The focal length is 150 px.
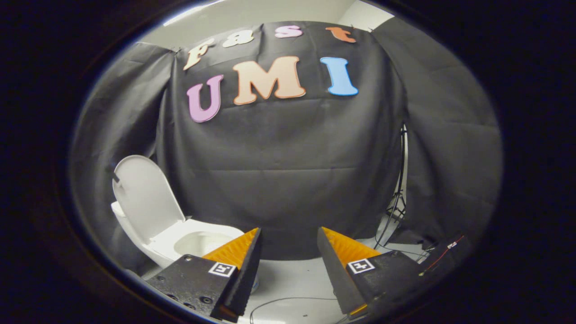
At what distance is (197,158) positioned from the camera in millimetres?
757

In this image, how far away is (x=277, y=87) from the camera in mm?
646

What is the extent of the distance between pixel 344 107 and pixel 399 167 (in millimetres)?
555

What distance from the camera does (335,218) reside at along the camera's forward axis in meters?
0.761

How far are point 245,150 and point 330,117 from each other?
1.548ft

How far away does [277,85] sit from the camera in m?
0.643

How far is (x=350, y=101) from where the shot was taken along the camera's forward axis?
63.4cm

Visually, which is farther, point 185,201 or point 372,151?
point 185,201

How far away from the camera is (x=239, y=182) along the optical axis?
2.462 ft

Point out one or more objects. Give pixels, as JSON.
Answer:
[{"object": "white toilet", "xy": [180, 238]}, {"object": "thin cable", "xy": [292, 298]}]

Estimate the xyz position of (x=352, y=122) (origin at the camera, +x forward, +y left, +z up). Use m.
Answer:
(0.644, -0.299, 0.245)

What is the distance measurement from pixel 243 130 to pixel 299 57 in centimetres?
59.0

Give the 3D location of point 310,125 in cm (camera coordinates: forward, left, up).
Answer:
(67.6, -8.8, 22.0)

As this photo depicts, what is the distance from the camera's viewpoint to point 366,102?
612 mm

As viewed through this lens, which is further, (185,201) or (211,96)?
(185,201)

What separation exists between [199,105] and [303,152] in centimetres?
73.2

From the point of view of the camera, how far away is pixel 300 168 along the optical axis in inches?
27.89
